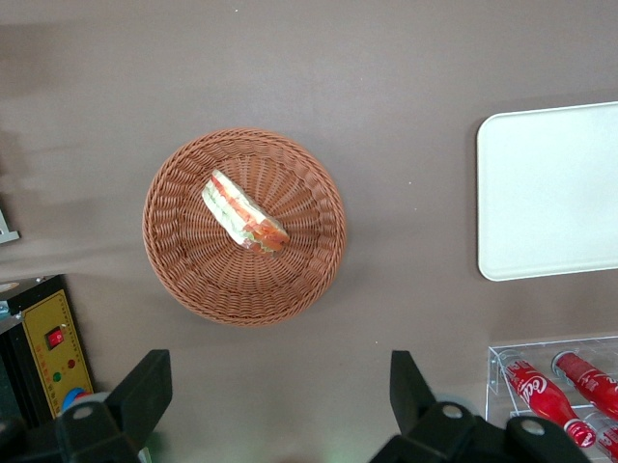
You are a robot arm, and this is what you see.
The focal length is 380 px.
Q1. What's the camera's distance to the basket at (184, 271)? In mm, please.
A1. 581 mm

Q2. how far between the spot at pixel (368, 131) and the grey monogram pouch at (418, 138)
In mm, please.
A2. I can't see the grey monogram pouch here.

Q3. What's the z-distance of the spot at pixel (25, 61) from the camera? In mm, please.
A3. 539 mm

